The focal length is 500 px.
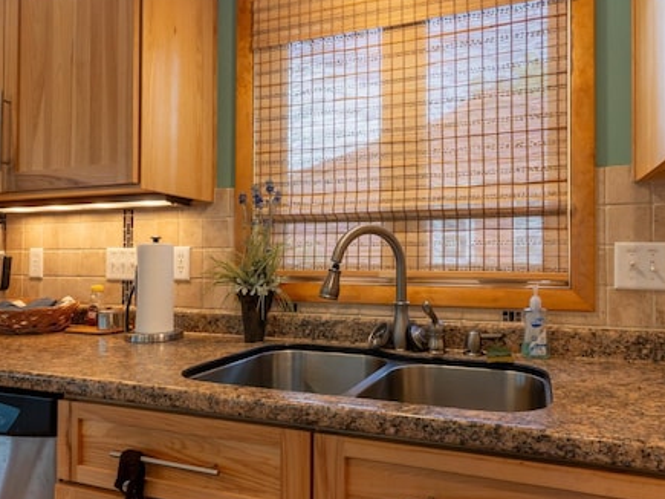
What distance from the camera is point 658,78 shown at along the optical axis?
3.19 feet

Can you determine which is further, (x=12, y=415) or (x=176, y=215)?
(x=176, y=215)

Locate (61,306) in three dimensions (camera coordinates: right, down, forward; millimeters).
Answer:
(-883, 189, 1678)

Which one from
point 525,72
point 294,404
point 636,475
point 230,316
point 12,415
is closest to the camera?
point 636,475

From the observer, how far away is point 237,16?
1666mm

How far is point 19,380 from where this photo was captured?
3.54 ft

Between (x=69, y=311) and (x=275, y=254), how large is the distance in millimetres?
770

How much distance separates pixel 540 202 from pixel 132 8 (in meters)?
1.22

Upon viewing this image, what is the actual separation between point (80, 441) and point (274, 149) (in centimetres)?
98

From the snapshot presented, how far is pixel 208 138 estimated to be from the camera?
5.44 feet

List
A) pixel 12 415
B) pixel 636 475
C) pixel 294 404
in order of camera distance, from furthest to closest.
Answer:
pixel 12 415, pixel 294 404, pixel 636 475

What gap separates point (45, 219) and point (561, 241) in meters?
1.83

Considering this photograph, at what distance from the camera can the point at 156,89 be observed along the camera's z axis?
1.45 m

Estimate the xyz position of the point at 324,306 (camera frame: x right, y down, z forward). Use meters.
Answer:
(-0.02, 0.18, 1.52)

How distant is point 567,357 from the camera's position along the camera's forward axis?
1.21m

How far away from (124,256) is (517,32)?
56.8 inches

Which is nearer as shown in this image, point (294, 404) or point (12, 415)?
point (294, 404)

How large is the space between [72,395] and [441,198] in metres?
1.01

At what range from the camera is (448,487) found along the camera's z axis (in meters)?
0.74

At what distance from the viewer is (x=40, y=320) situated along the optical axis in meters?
1.62

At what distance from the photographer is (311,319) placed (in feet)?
4.89

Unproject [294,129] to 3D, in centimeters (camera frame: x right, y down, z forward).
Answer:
(-12, -38, 159)

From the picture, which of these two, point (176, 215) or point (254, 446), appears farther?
point (176, 215)
